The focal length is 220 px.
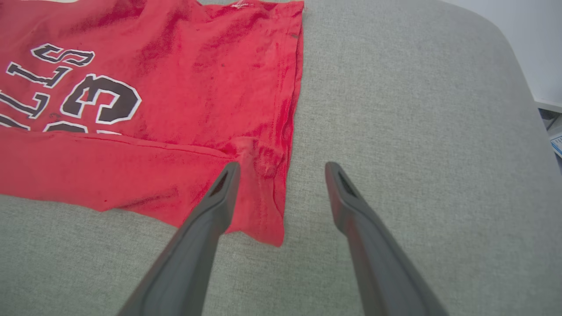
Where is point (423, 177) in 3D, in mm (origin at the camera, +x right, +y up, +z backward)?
(125, -18, -186)

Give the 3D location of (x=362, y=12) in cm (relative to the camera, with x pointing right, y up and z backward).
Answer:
(10.7, 18.8, -27.4)

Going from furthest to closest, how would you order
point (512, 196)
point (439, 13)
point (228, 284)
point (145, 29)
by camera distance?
point (439, 13), point (145, 29), point (512, 196), point (228, 284)

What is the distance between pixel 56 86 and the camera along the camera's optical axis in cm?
20.4

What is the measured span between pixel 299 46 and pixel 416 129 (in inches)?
5.80

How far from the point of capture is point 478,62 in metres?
0.252

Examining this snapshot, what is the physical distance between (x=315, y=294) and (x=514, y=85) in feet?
1.081

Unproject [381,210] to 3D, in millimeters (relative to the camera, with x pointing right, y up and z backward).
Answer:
(82, -44, -175)

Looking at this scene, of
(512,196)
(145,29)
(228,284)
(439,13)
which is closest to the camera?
(228,284)

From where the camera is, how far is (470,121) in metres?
0.214

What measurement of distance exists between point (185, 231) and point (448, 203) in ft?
0.675

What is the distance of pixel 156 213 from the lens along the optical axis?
0.166 meters

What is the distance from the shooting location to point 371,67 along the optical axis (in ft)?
0.756

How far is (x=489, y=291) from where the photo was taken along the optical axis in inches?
6.17

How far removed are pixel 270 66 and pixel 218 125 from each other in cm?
8.4

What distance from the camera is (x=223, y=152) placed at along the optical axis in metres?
0.180

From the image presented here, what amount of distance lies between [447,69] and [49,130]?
413 mm

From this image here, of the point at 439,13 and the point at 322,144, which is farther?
the point at 439,13

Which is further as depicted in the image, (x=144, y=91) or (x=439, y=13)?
(x=439, y=13)

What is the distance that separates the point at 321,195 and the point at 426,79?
0.590ft

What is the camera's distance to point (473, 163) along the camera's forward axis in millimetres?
196

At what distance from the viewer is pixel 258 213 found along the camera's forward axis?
0.520 feet

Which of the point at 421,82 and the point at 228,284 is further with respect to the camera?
the point at 421,82
